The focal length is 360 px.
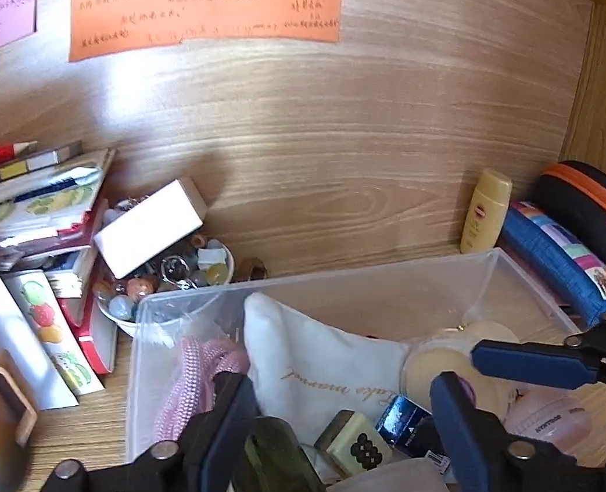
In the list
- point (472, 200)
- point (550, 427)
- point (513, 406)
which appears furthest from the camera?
point (472, 200)

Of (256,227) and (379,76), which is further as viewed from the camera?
(256,227)

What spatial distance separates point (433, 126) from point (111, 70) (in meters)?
0.287

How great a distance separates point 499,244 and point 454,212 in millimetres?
64

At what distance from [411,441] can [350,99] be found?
26.0 centimetres

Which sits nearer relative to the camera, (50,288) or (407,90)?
(50,288)

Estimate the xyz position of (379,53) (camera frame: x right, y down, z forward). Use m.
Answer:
(0.059, -0.166, 0.267)

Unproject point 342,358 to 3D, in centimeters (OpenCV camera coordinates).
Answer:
(2.1, 6.1, 18.7)

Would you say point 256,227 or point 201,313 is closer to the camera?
point 201,313

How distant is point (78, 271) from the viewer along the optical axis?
183mm

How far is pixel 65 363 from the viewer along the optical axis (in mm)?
195

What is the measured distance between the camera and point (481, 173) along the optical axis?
0.335 m

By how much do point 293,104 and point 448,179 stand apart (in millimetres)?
186

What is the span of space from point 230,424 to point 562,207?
0.384 m

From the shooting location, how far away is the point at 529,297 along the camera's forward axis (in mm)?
213

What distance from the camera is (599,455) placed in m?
0.160

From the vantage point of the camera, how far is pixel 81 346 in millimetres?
198

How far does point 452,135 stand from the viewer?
328 mm

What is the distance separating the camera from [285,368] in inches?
6.49

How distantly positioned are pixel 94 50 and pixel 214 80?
100 mm

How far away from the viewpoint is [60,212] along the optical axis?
164 mm

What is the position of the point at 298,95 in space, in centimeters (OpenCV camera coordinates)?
(-0.6, -12.2, 27.2)

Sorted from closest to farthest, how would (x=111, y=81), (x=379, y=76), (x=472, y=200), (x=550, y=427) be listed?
(x=550, y=427) < (x=111, y=81) < (x=379, y=76) < (x=472, y=200)
